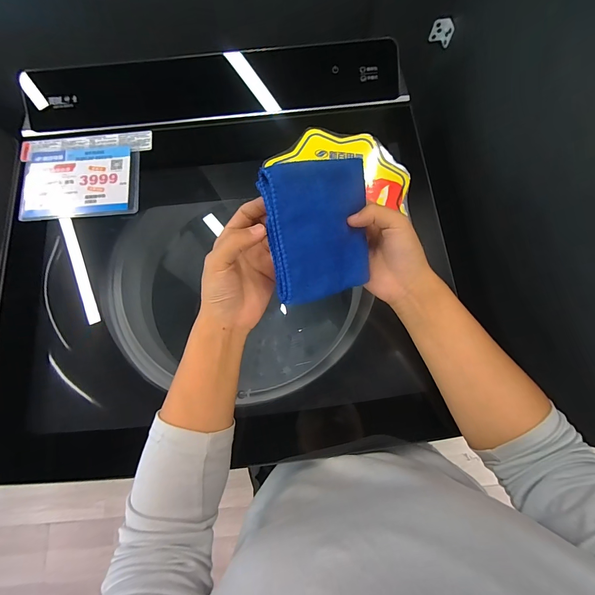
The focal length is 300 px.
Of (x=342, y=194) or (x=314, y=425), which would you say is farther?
(x=314, y=425)

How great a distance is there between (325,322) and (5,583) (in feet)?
5.35

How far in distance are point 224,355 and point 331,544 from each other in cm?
17.3

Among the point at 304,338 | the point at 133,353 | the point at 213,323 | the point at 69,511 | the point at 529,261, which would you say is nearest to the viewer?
the point at 213,323

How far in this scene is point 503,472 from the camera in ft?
0.99

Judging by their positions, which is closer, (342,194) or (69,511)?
(342,194)

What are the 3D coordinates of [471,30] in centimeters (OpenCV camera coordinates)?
(28.1, -43.0, 49.2)

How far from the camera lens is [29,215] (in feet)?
1.35

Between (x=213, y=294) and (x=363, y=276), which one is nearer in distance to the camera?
(x=213, y=294)

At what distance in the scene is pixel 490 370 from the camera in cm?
29.0

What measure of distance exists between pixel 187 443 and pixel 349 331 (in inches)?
12.01

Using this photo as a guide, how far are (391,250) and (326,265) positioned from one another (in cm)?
6.6

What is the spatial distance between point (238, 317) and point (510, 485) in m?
0.31

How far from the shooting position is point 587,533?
219 millimetres

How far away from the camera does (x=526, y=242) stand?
1.328ft

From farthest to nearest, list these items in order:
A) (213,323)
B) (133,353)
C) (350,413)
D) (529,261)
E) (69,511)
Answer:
1. (69,511)
2. (350,413)
3. (133,353)
4. (529,261)
5. (213,323)

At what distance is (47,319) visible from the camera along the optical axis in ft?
1.40

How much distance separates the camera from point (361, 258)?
319 mm

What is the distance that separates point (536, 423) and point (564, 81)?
14.87 inches

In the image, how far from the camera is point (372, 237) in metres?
0.34

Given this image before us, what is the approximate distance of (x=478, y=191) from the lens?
0.49 m

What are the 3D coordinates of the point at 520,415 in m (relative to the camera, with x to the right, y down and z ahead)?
(0.212, 0.112, 0.289)

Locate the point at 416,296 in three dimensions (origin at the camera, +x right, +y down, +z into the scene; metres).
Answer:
(0.119, -0.001, 0.304)
